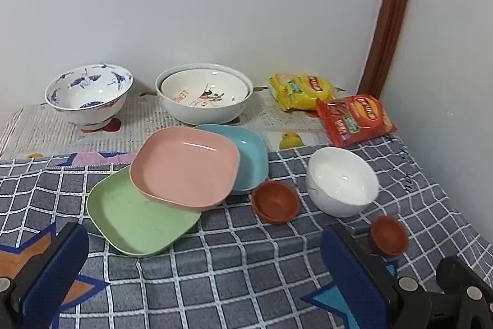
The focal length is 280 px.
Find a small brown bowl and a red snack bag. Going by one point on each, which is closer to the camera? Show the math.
Small brown bowl: at (275, 201), depth: about 40.1 cm
Red snack bag: at (355, 119), depth: about 52.1 cm
Depths: 40.1 < 52.1
Closer: small brown bowl
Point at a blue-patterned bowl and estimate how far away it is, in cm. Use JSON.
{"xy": [89, 95], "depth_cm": 57.2}
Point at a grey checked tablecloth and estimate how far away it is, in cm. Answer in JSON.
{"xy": [210, 307], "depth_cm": 28.5}
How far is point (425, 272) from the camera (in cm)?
29.9
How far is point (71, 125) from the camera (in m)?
0.533
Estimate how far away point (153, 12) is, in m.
0.542
